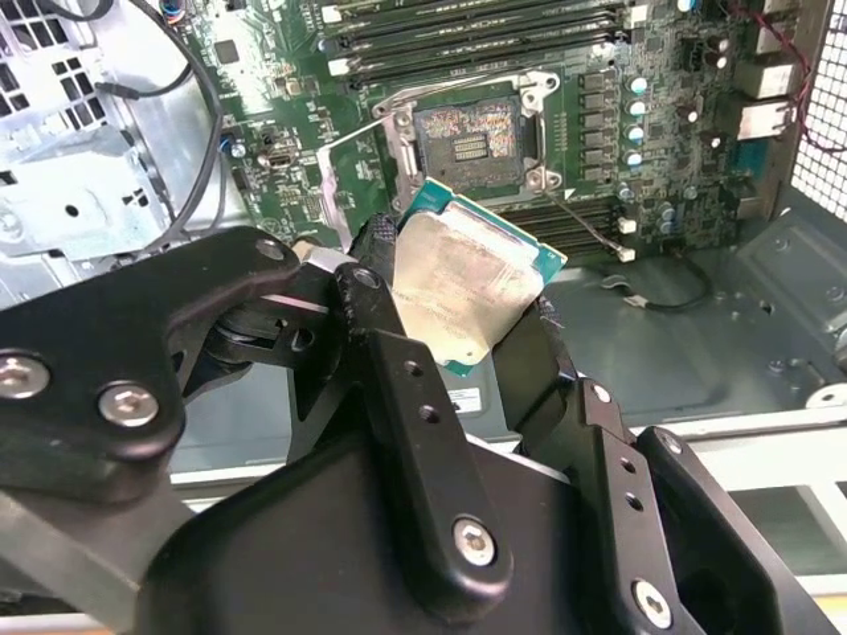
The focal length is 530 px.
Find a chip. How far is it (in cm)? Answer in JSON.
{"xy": [469, 142], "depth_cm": 29.9}
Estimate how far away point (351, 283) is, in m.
0.109
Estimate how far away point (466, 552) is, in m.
0.061
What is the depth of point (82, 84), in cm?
28.5
